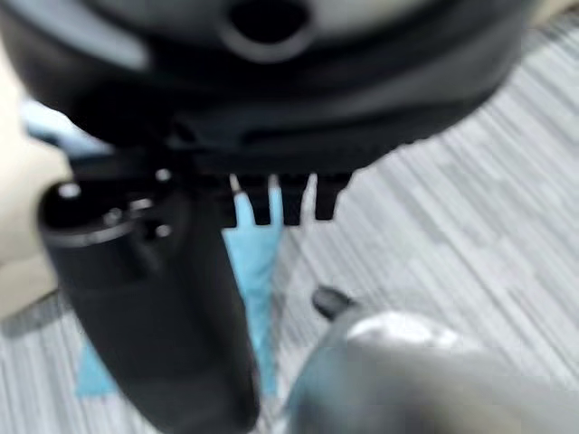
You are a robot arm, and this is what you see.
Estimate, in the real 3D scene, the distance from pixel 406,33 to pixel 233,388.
Around 8.7 centimetres.
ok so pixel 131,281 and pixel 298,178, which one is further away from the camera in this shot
Pixel 298,178.
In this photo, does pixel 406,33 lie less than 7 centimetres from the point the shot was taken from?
Yes.
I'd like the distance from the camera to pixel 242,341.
Around 7.6 centimetres.
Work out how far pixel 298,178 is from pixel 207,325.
Around 6.0 centimetres.
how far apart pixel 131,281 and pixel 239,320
Around 3.2 centimetres.
